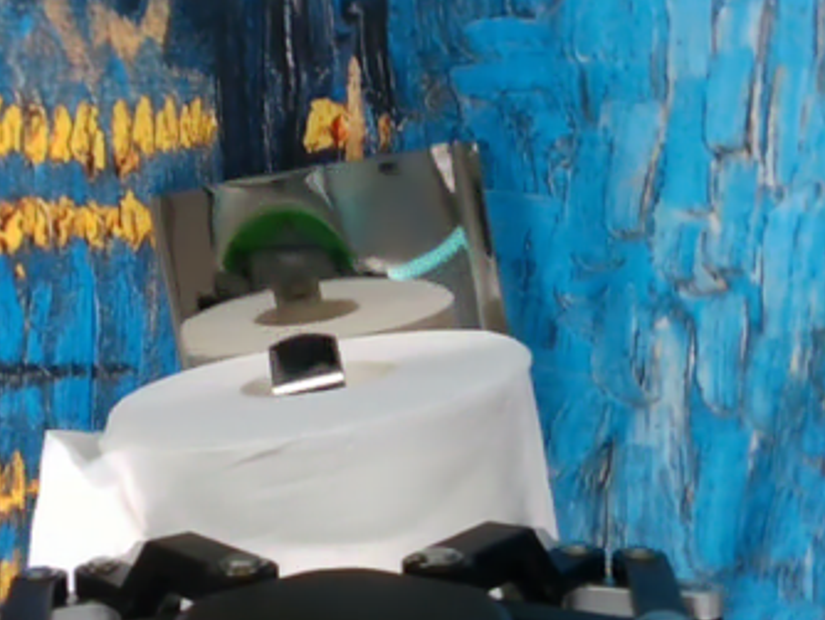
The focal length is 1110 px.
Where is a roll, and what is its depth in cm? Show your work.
Pixel: (364, 307)
Edge pixels: (181, 334), (449, 295)
Size in pixels = √((449 - 181)² + (334 - 295)²) = 271 px
Real size ≈ 8.4 cm
Depth = focal length × real size / size in pixels = 1110 × 8.4 / 271 = 34.4 cm
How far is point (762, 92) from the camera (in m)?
0.34
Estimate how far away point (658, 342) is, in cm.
34.9
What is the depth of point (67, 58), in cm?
34.2
